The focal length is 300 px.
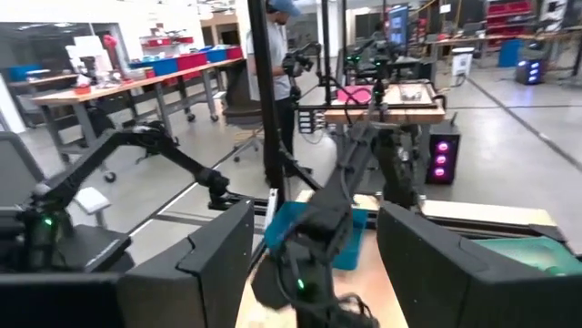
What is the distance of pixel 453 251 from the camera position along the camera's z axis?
0.067 metres

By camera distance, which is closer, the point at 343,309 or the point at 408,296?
the point at 408,296

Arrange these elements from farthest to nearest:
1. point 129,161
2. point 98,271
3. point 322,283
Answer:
point 129,161
point 98,271
point 322,283

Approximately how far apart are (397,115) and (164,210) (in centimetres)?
215.8

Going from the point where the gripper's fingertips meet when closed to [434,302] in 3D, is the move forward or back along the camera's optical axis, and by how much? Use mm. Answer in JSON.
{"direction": "back", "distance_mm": 38}

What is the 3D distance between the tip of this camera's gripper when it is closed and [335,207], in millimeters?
321

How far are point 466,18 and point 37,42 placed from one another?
21.739 feet

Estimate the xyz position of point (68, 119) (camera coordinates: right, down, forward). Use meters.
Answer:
(-2.621, -0.496, 3.472)

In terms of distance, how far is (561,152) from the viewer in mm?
2988

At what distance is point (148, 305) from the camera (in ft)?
0.133

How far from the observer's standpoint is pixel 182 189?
307.8 cm

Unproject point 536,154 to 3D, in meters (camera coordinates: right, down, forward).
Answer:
(2.502, -0.073, 2.970)

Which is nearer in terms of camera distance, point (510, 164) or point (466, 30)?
point (510, 164)

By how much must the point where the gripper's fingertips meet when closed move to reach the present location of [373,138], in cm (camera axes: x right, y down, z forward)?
(14.1, -6.0, 42.5)

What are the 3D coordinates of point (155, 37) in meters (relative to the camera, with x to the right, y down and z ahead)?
(-2.216, -2.049, 4.864)

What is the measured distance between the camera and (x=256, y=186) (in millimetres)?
2929

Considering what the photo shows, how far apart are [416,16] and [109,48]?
14.968 feet

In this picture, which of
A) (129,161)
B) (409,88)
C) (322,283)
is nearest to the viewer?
(322,283)

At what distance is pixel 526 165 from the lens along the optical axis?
2.801 metres

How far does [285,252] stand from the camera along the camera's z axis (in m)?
0.363

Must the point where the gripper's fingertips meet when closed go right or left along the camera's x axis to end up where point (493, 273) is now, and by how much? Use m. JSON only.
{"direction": "right", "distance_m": 0.029}

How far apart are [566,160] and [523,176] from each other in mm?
587

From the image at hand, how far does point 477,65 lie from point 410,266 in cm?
703.3

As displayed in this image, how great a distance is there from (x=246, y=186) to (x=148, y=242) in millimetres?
1021

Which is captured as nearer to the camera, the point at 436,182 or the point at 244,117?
the point at 436,182

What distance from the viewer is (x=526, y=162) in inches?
112.42

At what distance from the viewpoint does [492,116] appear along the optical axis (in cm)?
413.4
